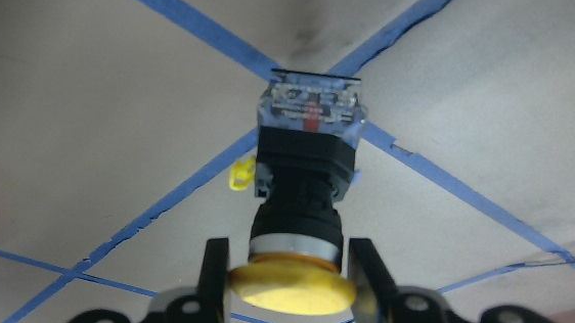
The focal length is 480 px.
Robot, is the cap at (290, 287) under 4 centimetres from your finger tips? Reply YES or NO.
YES.
